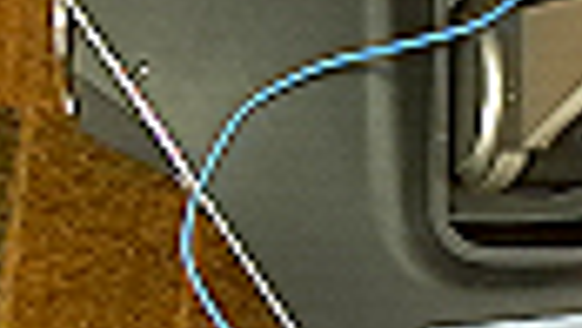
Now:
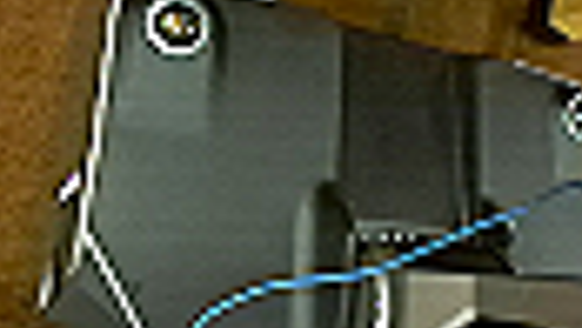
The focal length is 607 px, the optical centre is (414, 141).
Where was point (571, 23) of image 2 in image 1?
out of view
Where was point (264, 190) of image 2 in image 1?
out of view
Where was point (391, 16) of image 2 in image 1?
out of view
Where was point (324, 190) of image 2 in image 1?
out of view
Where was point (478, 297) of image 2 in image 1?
out of view
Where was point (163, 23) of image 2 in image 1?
out of view
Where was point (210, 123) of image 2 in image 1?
out of view
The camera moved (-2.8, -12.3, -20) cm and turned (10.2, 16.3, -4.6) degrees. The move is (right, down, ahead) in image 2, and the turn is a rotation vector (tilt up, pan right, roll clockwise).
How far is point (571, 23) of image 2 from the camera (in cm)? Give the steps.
Match in image 1: out of view, so can't triangulate
Depth by eye ≈ 112.3 cm
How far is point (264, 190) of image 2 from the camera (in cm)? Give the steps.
Match in image 1: out of view, so can't triangulate
Depth by eye ≈ 59.4 cm
